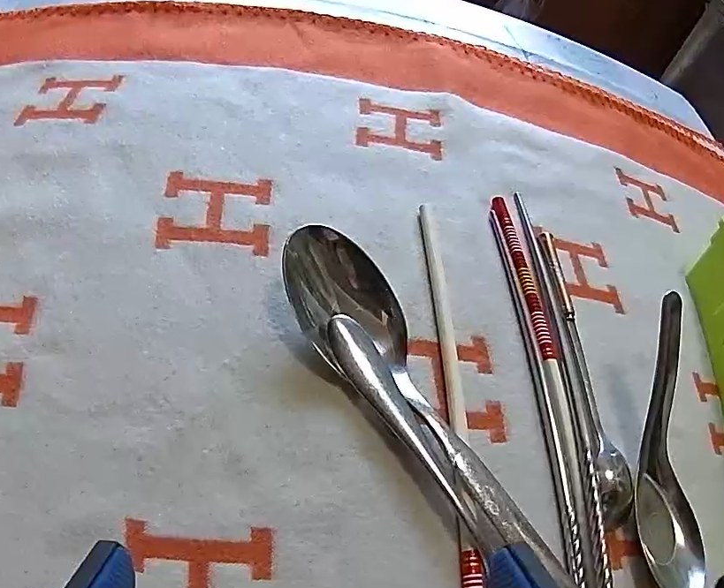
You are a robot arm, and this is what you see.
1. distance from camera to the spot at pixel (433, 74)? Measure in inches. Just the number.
12.9
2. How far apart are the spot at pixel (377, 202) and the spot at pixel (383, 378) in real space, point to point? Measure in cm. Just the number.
9.4
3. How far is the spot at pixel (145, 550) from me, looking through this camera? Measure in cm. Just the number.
13.9
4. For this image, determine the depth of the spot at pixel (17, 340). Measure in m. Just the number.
0.166
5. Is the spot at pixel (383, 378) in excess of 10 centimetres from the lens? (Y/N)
Y.
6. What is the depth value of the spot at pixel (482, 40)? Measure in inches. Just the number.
15.8
